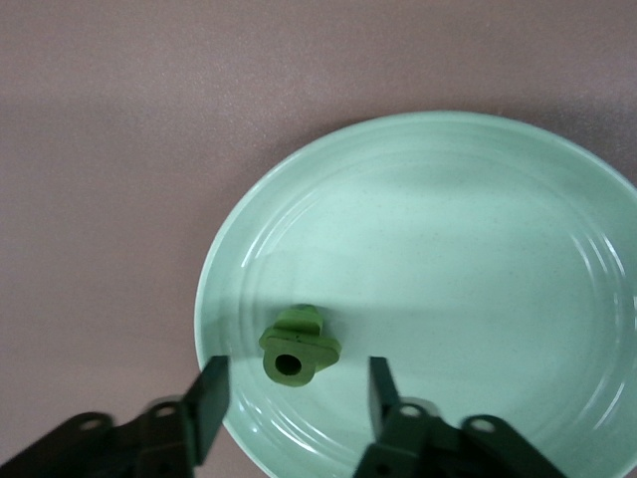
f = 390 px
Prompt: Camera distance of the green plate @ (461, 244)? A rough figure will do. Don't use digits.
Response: seven inches

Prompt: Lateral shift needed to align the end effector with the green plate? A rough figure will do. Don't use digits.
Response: right by three inches

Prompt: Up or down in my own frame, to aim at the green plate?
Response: up

